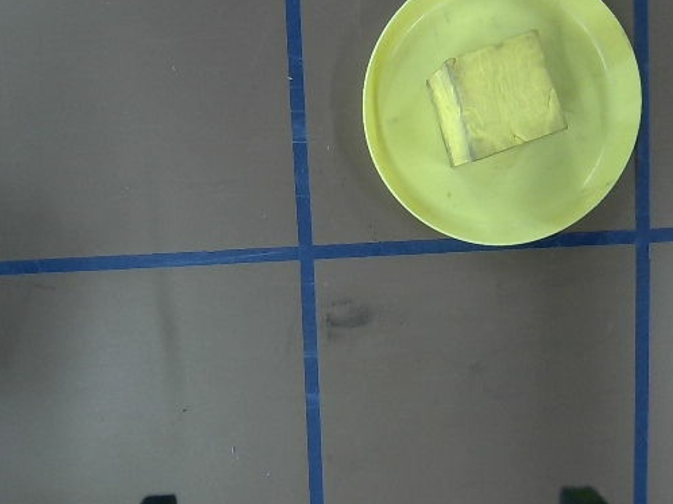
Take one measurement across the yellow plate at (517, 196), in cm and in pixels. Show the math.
Physical span ~ 18.6 cm
Opposite edges: (363, 103), (639, 103)
Span in pixels = 639 - 363 = 276 px
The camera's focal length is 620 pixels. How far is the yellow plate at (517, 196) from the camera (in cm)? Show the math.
Distance = focal length * physical span / span in pixels = 620 * 18.6 / 276 = 41.8 cm
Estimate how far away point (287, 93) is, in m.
0.428
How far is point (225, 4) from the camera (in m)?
0.422
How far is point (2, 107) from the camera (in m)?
0.427
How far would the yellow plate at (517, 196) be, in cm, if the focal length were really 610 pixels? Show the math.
Distance = focal length * physical span / span in pixels = 610 * 18.6 / 276 = 41.1 cm
